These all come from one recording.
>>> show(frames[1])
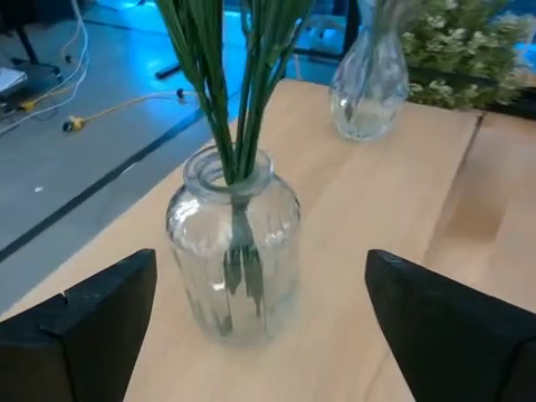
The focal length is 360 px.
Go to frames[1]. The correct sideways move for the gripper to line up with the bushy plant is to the right.
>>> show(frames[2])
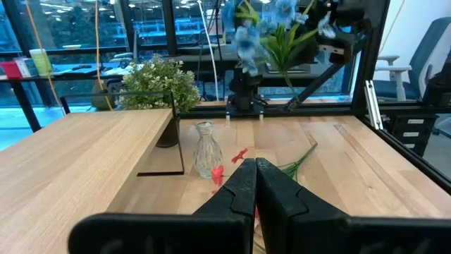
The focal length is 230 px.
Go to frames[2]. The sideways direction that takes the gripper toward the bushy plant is left.
